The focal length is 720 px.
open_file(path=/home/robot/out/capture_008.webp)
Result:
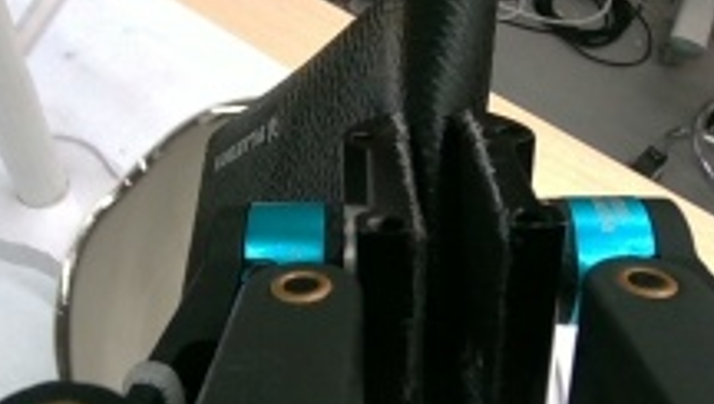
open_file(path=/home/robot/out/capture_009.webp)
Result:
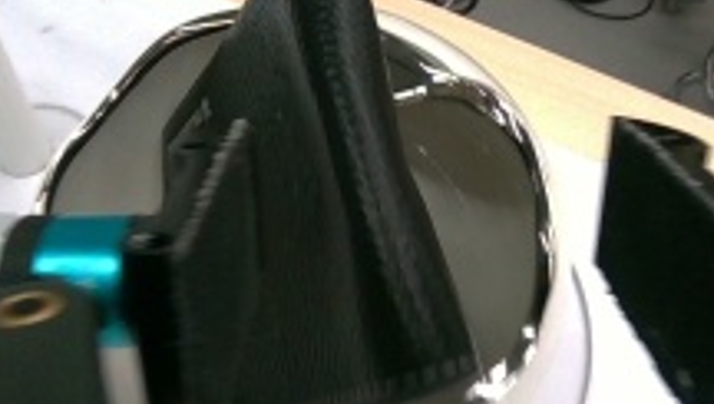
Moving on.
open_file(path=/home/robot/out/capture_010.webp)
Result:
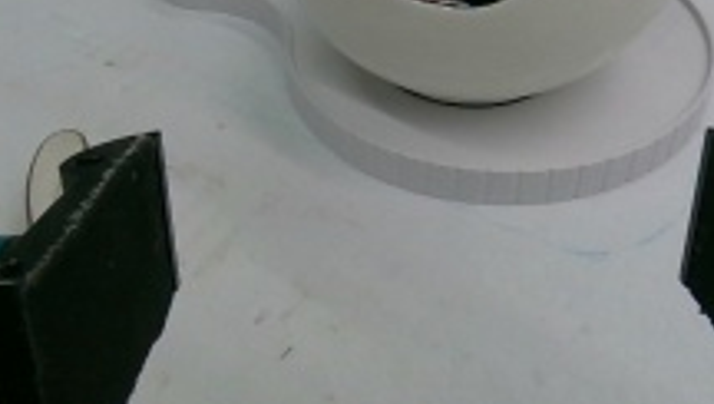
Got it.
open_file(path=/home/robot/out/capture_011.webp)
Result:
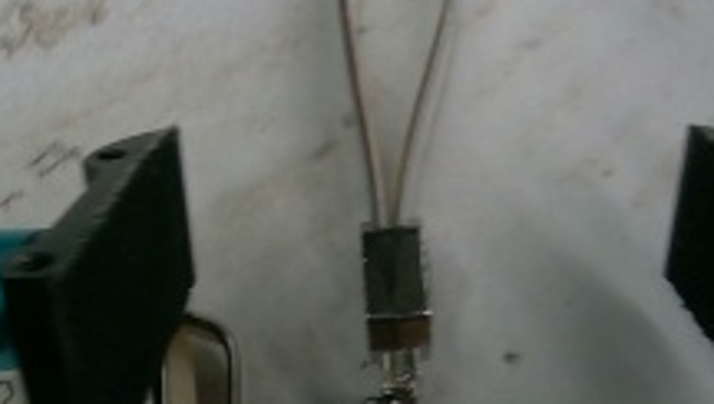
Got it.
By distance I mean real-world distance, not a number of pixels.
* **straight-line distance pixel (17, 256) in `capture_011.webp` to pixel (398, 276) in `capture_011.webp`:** 4.5 cm
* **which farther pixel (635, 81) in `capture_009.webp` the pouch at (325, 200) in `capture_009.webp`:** Pixel (635, 81) in `capture_009.webp`
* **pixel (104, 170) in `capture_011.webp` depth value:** 8.2 cm
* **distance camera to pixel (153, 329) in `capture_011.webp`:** 8.0 cm
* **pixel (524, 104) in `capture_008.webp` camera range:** 135.5 cm
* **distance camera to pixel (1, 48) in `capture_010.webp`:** 32.1 cm
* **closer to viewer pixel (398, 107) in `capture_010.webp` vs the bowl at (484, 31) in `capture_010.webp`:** The bowl at (484, 31) in `capture_010.webp`
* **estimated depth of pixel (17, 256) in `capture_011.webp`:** 6.6 cm
